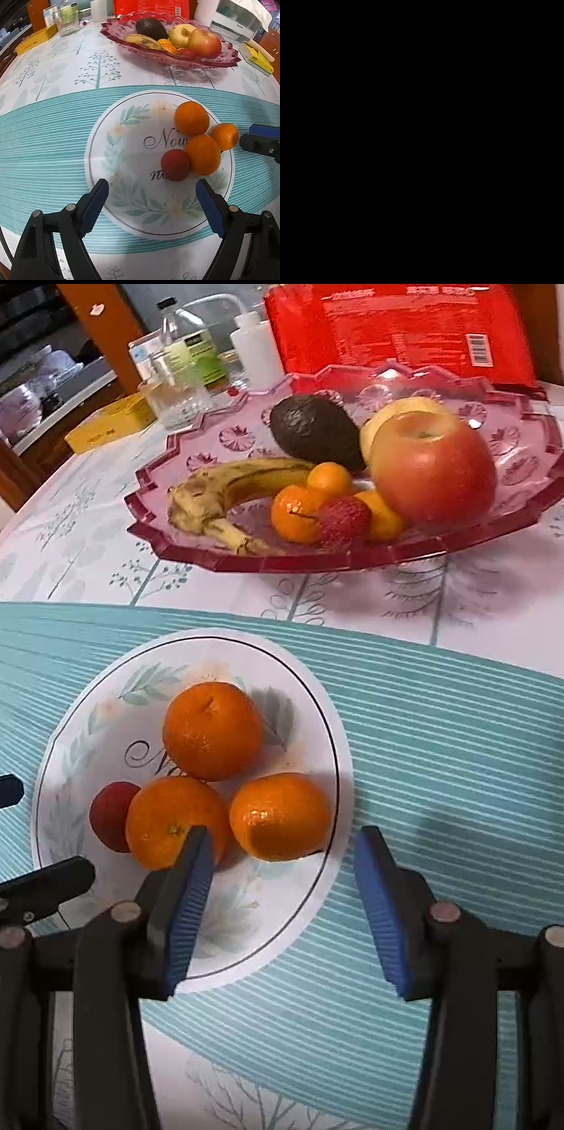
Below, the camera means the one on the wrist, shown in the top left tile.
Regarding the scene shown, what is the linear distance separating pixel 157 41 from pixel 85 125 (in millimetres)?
217

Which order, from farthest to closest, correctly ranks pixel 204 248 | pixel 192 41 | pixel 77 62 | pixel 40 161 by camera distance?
pixel 77 62 > pixel 192 41 > pixel 40 161 > pixel 204 248

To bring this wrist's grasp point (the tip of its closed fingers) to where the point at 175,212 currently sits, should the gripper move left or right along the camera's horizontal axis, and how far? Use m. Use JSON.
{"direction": "right", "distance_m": 0.029}

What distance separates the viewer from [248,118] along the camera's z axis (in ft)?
0.626

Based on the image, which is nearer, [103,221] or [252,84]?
[103,221]

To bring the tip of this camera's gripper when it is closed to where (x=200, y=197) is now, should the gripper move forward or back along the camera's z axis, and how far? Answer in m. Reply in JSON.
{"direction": "back", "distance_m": 0.032}

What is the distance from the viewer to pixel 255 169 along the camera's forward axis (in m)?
0.152

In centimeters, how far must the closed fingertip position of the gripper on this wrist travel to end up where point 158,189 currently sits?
2.3

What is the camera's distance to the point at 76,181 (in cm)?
14.1

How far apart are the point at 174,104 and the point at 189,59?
0.240ft

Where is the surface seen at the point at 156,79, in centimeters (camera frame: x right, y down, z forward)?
(2.7, -10.3, 20.7)

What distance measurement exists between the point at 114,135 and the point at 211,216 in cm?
13.8

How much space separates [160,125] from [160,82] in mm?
81

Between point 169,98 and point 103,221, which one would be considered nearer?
point 103,221

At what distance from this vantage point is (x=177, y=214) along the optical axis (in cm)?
13.0

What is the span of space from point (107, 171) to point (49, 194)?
0.089m

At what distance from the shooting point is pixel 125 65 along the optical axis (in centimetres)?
21.8

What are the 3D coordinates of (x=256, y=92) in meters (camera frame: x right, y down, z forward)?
(0.301, -0.133, 0.229)

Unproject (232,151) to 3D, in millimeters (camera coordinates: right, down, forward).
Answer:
(138, 16, 163)

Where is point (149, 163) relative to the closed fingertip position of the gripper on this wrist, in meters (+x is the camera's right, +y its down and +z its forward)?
(0.000, -0.013, 0.024)

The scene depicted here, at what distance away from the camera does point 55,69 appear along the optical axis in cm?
21.8

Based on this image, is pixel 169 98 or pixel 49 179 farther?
pixel 169 98

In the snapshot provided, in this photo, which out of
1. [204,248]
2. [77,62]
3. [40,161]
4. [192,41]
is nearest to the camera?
[204,248]

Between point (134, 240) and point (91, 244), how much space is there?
53 mm

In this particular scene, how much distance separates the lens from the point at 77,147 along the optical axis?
0.157 m

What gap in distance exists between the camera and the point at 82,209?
71mm

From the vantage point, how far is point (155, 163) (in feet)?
0.502
